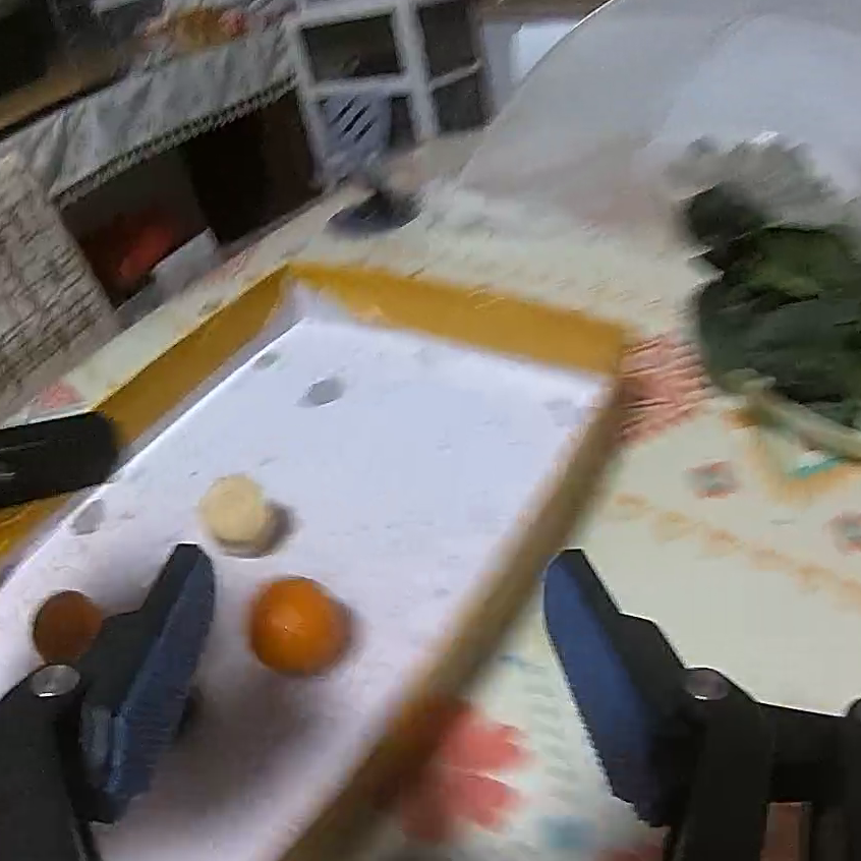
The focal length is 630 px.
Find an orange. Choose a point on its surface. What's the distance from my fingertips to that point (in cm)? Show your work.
Where the fingertips would meet: pixel (381, 567), depth ≈ 12.9 cm
Orange: pixel (297, 626), depth ≈ 20.3 cm
Ahead = object depth - fingertip depth = 20.3 - 12.9 = 7.4 cm
Right of the fingertips ≈ -2.8 cm
Down from the fingertips ≈ 4.2 cm
Straight-line distance = sqrt(ahead^2 + right^2 + down^2) = sqrt(7.4^2 + (-2.8)^2 + 4.2^2) = 9.0 cm
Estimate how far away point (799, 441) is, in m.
0.246
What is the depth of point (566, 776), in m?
0.168
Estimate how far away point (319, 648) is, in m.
0.203
